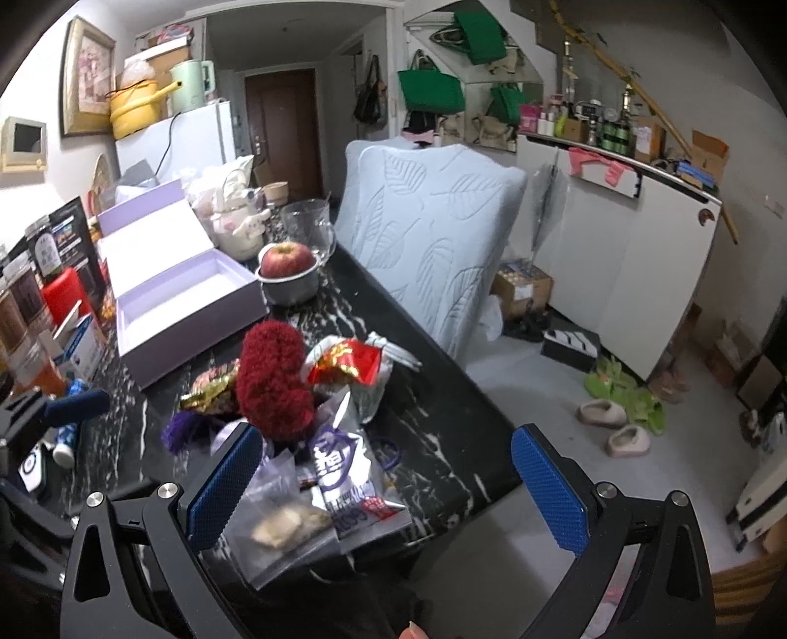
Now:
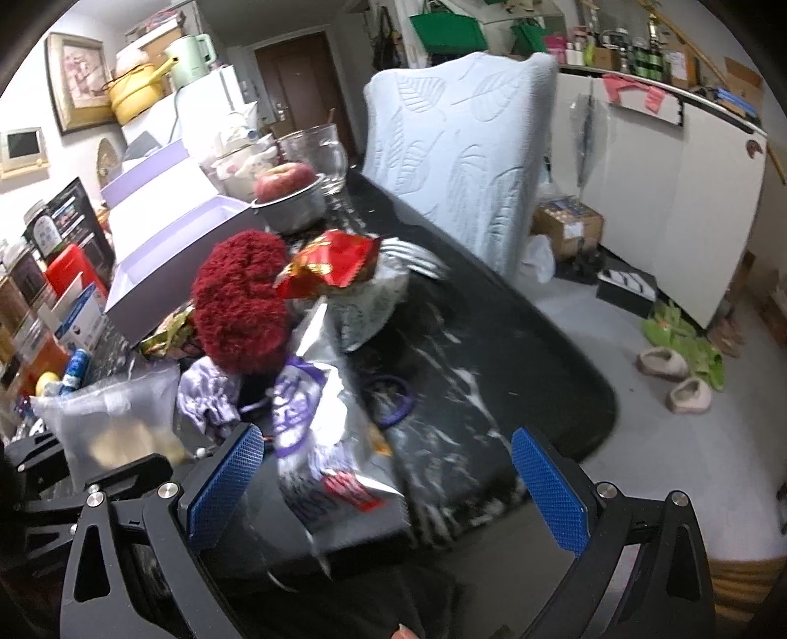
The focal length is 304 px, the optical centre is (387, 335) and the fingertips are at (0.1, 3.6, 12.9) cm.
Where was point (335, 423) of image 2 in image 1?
[362, 471]
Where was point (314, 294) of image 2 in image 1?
[334, 382]
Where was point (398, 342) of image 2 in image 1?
[387, 414]
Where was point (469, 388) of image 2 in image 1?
[436, 447]
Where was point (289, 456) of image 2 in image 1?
[333, 490]
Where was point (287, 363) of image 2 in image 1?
[323, 431]
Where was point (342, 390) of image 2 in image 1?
[366, 450]
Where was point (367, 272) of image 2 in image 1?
[376, 371]
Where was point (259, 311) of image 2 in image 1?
[300, 401]
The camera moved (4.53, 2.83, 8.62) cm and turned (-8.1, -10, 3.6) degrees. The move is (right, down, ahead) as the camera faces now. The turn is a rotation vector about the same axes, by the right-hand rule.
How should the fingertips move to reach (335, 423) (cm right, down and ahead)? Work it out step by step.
In image 1: (362, 471)
Lens distortion: small
With the camera's turn undone = (362, 471) rotated by (8.1, 10, -3.6) degrees = (422, 422)
Shift in x = 422 − 335 = 87 px
Pixels from centre = 422 − 387 = 35 px
Depth = (focal length × move right − pixels from centre × move ahead) ÷ shift = (304 × 4.53 − 35 × 8.62) ÷ 87 = (1377.12 − 301.7) ÷ 87 = 1075.42 ÷ 87 = 12.4 cm
Right of the camera ≈ -2.2 cm
Down from the camera ≈ 3.8 cm
Offset = (right, down, depth) − fingertips = (-2.2, 3.8, 12.4) − (0.1, 3.6, 12.9) = (-2.3, 0.2, -0.5) cm
Would the fingertips close on that exact spot? maybe
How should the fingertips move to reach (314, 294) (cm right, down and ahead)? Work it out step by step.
In image 1: (334, 382)
Lens distortion: small
With the camera's turn undone = (334, 382) rotated by (8.1, 10, -3.6) degrees = (390, 340)
Shift in x = 390 − 314 = 76 px
Pixels from centre = 390 − 387 = 3 px
Depth = (focal length × move right − pixels from centre × move ahead) ÷ shift = (304 × 4.53 − 3 × 8.62) ÷ 76 = (1377.12 − 25.86) ÷ 76 = 1351.26 ÷ 76 = 17.8 cm
Right of the camera ≈ -4.4 cm
Down from the camera ≈ -2.5 cm
Offset = (right, down, depth) − fingertips = (-4.4, -2.5, 17.8) − (0.1, 3.6, 12.9) = (-4.5, -6.1, 4.9) cm
Would the fingertips close on that exact spot? no
